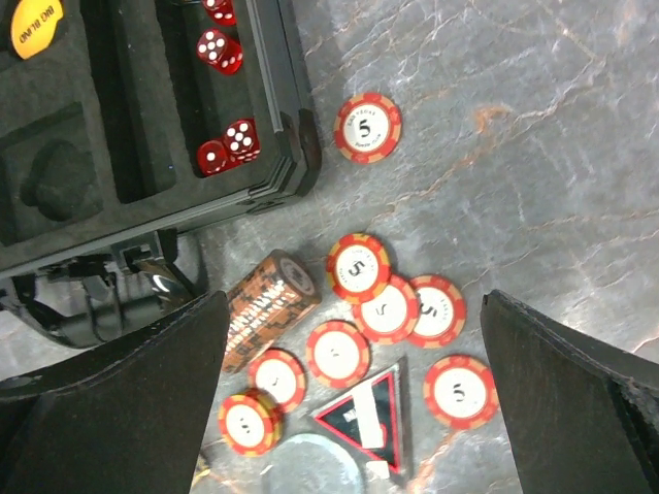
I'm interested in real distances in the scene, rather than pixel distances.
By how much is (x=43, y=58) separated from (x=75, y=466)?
0.929 feet

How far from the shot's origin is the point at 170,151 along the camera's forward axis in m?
0.241

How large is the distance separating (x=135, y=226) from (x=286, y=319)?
98 millimetres

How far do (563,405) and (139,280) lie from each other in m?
0.275

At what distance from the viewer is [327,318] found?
26.6 cm

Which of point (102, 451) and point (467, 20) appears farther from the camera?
point (467, 20)

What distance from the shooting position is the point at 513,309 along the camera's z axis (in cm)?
11.9

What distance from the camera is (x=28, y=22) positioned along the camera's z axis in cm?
30.8

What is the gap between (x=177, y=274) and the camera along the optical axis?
269mm

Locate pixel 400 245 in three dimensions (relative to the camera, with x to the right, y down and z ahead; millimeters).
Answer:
(40, -1, 248)

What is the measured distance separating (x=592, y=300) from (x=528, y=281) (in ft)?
0.102

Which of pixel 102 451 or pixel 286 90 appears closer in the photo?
pixel 102 451

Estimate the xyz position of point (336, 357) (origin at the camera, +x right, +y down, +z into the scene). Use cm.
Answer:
(0.5, 6.5, 26.1)

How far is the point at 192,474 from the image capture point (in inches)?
4.72

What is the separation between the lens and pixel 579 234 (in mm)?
213

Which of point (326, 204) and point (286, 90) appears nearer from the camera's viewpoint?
point (286, 90)

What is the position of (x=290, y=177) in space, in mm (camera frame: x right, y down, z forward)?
(-19, -34, 220)

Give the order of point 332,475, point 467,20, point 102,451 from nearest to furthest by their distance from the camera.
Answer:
point 102,451, point 467,20, point 332,475

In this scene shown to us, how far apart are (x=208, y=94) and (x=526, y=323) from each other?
0.217 meters

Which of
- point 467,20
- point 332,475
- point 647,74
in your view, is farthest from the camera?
point 332,475

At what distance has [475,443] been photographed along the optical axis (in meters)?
0.234

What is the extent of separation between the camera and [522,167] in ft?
0.731

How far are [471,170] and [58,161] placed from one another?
10.31 inches
